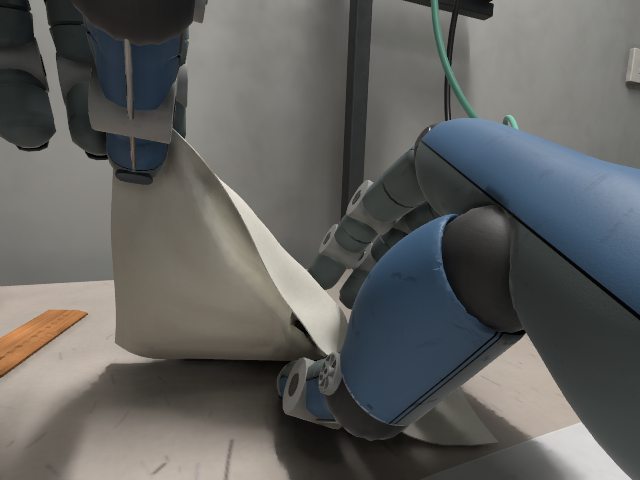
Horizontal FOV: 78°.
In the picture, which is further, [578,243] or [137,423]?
[137,423]

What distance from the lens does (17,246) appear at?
1.815 ft

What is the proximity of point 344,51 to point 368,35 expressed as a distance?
87mm

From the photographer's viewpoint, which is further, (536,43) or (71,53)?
(536,43)

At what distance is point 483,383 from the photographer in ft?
0.919

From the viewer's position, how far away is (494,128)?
0.474 ft

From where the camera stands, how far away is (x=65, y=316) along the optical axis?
36.6 cm

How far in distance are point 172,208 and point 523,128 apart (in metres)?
0.887

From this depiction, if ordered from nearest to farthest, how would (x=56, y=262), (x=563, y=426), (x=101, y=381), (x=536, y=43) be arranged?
(x=563, y=426), (x=101, y=381), (x=56, y=262), (x=536, y=43)

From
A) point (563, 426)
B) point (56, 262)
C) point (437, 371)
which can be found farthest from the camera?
point (56, 262)

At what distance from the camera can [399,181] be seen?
211 millimetres

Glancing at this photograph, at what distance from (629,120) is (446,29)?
0.617m

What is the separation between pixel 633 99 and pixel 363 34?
84.2cm

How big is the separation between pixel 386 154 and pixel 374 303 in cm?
66.4

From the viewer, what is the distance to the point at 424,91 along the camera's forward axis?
2.523ft

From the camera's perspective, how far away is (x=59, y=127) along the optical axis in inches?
21.69

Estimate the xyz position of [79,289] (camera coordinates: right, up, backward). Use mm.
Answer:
(-288, -59, -470)

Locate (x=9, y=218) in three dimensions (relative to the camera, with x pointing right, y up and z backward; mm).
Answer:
(-431, 30, -545)

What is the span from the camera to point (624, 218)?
0.080 m

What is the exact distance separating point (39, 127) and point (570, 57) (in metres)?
1.078

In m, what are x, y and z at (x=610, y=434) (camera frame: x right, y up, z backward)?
(0.057, -0.038, -0.076)

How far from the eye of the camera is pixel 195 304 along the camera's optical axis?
0.789 feet
